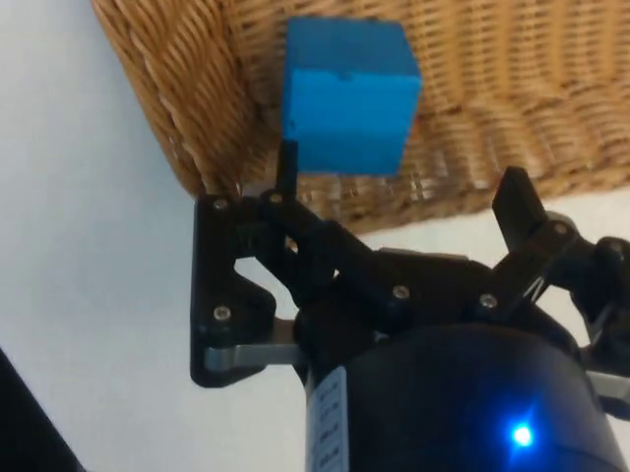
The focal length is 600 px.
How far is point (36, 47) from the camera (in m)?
0.286
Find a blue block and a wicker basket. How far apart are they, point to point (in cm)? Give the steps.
Blue block: at (350, 69), depth ≈ 23.0 cm
Wicker basket: at (526, 78), depth ≈ 29.3 cm
Difference in the image plane ≈ 9.0 cm
Depth difference = 29.3 - 23.0 = 6.3 cm
Straight-line distance = √(difference in the image plane² + depth difference²) = √(9.0² + 6.3²) = 11.0 cm
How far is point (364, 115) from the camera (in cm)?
23.9
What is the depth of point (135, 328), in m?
0.426
